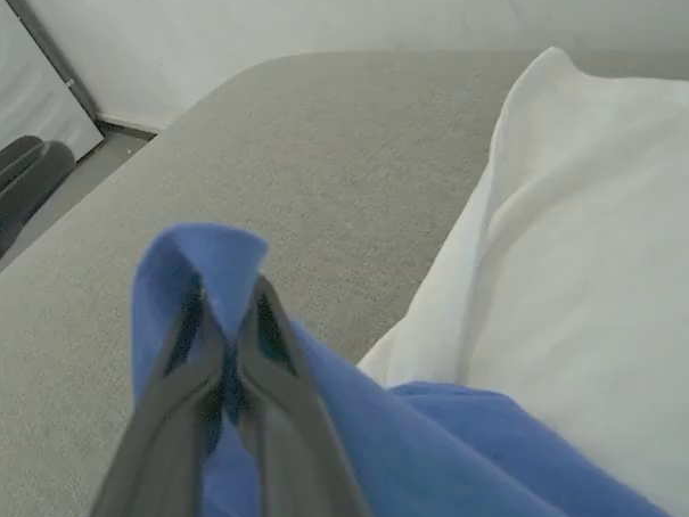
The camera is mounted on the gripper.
Query: How far away from the viewer does point column 133, row 138 sit (millimeters)? Roughly is fine. Return JSON.
Result: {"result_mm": 1427}
Query: Work out how far point column 535, row 134 is from the camera's viewpoint. Measure in millimeters. Roughly is fine. Return JSON.
Result: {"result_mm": 314}
Query: Point column 165, row 87 vs point column 117, row 328, which is nearer the lens? Return JSON.
Result: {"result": "point column 117, row 328"}
Query: Point column 339, row 308 is it farther from camera than point column 492, row 117? Return JSON.
Result: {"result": false}
Query: i need the depth for point column 74, row 302
Measure in millimeters. Roughly is fine. Return JSON.
Result: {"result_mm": 343}
